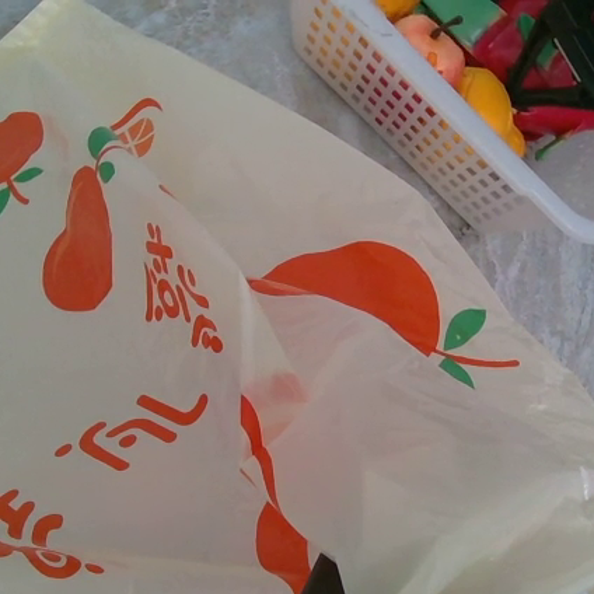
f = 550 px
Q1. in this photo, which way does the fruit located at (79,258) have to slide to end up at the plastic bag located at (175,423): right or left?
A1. Right

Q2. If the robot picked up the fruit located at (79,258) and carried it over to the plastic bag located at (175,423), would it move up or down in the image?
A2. Down

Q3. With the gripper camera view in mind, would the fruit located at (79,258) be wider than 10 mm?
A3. Yes

